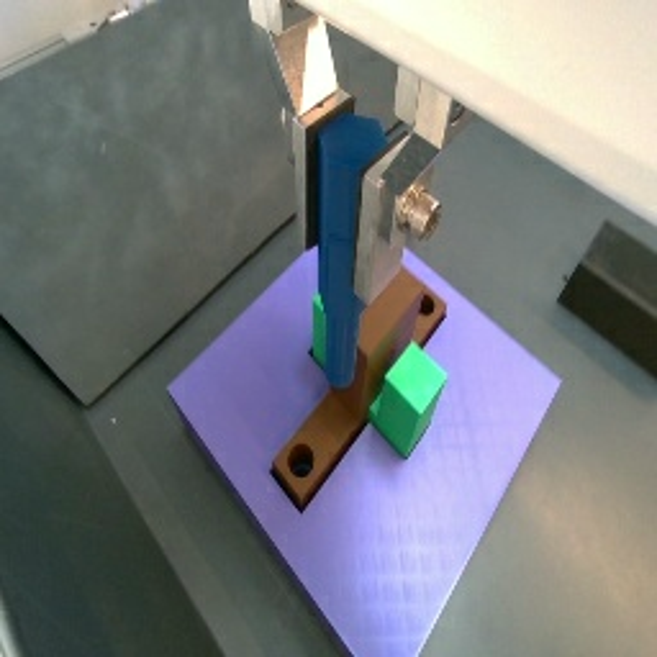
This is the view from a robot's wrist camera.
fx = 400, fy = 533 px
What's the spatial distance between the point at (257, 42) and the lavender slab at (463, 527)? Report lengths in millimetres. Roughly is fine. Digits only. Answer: 416
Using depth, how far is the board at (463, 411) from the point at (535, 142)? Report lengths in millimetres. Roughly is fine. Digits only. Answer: 269
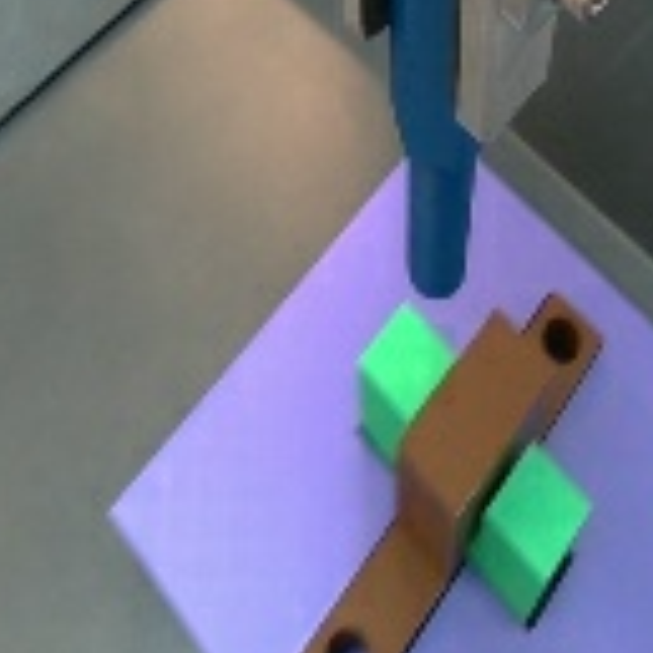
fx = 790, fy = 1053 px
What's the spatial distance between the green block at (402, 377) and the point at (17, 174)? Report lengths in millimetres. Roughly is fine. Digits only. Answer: 305
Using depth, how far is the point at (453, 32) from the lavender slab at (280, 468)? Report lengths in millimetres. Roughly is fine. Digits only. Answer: 266
